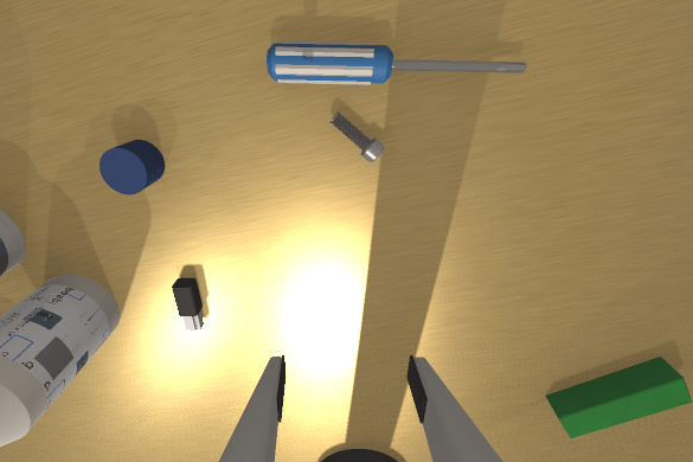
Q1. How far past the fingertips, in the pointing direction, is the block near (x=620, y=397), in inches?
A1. approx. 3.8 in

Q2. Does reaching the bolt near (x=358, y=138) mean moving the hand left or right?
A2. right

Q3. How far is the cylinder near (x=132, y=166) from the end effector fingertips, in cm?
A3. approx. 16.4 cm

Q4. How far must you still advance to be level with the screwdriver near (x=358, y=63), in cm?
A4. approx. 10.4 cm

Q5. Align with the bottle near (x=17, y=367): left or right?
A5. left

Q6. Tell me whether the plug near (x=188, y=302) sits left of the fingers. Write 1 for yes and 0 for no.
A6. 1

